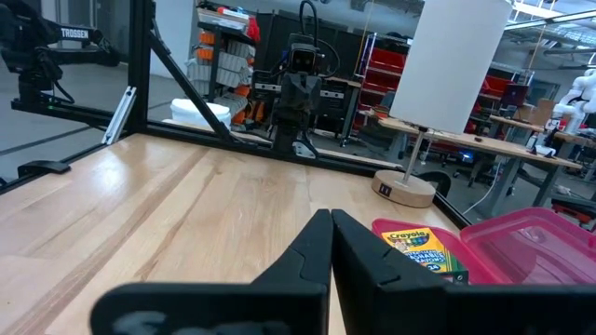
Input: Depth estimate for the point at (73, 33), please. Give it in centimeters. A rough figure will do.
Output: Around 75 centimeters.
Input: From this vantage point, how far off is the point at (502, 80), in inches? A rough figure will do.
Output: The depth is 153 inches.
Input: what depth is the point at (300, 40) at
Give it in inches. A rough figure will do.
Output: Roughly 24 inches from the viewpoint.
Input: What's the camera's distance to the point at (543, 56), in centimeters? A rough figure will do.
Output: I'd estimate 463 centimeters.
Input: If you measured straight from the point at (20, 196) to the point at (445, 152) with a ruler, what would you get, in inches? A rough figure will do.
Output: My estimate is 184 inches.
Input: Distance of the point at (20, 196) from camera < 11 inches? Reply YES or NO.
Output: NO
